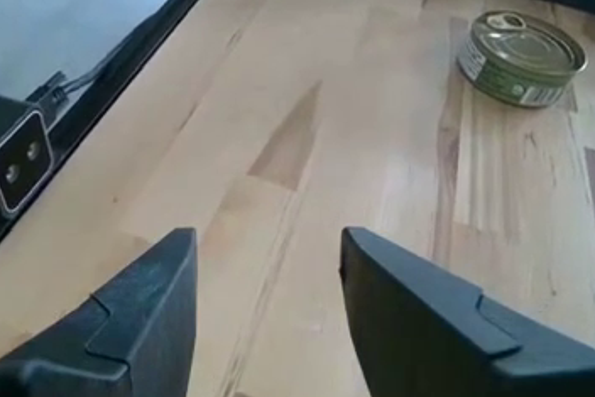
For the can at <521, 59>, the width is 3.1 inches.
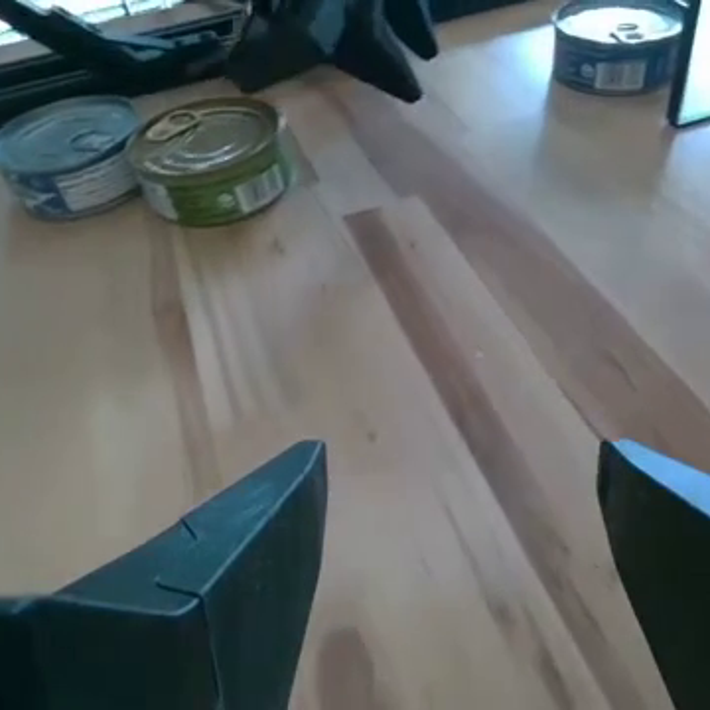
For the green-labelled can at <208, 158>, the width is 3.0 inches.
